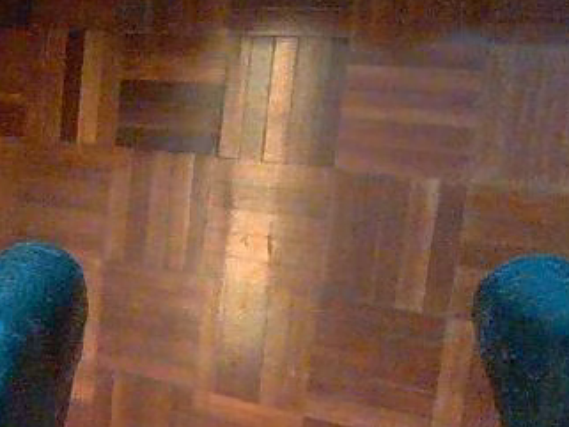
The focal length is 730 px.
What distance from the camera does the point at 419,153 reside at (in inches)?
27.45

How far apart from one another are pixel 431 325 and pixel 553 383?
0.635m

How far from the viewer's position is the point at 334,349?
0.728 meters

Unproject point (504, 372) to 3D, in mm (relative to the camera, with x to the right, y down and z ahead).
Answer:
(29, 21, 97)

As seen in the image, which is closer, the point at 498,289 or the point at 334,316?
the point at 498,289

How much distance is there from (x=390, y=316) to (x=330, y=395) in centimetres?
10.5

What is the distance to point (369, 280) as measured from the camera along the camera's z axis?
0.714m

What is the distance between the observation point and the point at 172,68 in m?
0.764

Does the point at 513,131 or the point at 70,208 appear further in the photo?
the point at 70,208

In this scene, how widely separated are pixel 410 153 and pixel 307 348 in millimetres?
222

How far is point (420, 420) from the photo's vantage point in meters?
0.707

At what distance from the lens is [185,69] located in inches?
29.91

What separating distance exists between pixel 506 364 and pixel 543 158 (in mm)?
613

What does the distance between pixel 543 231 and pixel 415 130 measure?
0.150 meters

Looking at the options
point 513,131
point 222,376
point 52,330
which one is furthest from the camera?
point 222,376

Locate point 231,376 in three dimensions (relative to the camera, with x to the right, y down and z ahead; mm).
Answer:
(-58, 176, 761)

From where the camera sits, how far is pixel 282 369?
744mm

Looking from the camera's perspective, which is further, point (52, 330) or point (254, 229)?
point (254, 229)

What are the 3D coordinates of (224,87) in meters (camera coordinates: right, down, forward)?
(-0.064, -0.131, 0.748)

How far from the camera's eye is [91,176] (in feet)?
2.623

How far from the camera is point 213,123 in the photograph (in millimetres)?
753

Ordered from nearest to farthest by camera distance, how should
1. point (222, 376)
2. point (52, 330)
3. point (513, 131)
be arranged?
point (52, 330)
point (513, 131)
point (222, 376)

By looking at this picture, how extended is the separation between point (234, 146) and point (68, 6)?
0.843ft
